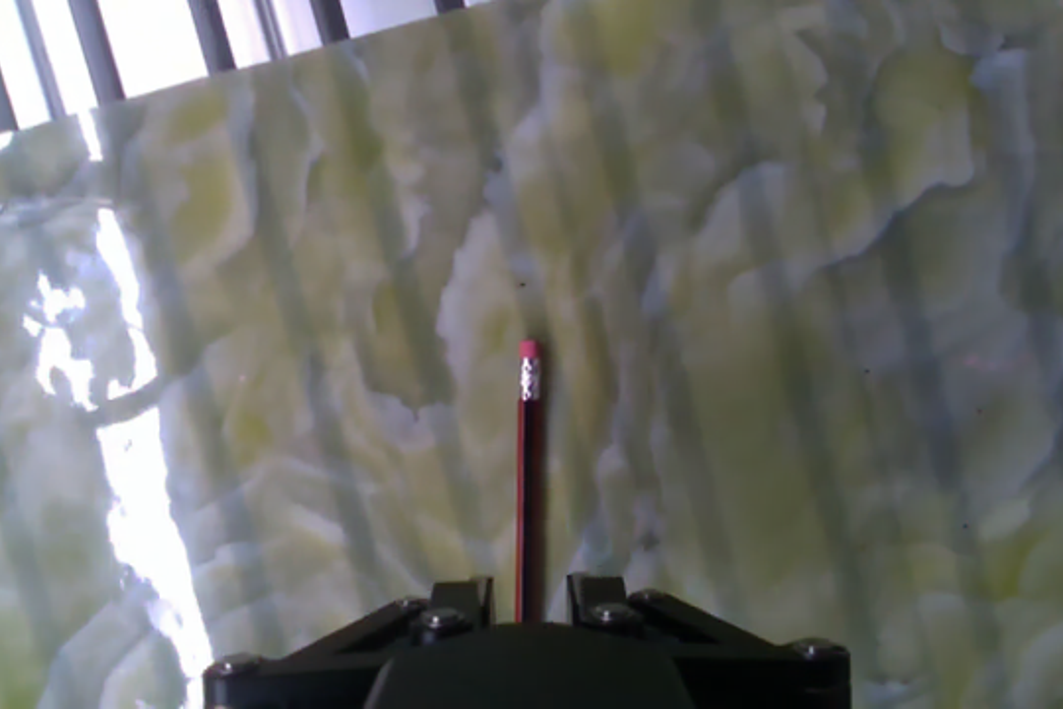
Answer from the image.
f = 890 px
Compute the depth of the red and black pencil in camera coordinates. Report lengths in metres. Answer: 0.302 m.
